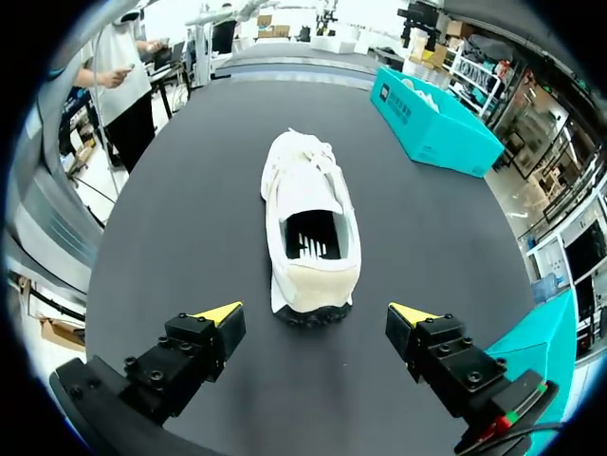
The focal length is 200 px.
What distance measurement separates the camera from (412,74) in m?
1.696

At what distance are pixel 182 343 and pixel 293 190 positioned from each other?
168mm

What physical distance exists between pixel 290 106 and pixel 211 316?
549 millimetres

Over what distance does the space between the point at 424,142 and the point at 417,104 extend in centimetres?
9.5

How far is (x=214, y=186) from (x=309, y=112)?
1.074 feet

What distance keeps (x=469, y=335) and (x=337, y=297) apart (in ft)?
0.870

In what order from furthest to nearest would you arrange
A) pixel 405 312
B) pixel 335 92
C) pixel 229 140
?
pixel 335 92 → pixel 229 140 → pixel 405 312

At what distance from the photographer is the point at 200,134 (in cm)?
37.4

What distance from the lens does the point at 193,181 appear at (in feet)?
0.984

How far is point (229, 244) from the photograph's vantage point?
252 millimetres

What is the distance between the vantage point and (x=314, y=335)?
0.684ft

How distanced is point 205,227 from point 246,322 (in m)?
0.148

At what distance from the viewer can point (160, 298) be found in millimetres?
197

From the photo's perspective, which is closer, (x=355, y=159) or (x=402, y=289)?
(x=402, y=289)

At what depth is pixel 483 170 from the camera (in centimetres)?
41.7

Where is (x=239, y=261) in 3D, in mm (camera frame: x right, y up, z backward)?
(-100, -36, -242)

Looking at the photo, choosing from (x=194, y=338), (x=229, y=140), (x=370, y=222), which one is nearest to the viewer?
(x=194, y=338)

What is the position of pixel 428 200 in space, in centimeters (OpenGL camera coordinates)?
(22.0, 6.5, -34.6)

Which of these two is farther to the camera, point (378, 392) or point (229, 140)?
point (229, 140)

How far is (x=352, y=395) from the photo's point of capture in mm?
173

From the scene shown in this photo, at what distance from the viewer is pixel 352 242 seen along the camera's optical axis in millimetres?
185

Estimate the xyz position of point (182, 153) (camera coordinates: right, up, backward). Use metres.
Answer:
(-0.292, 0.176, -0.336)
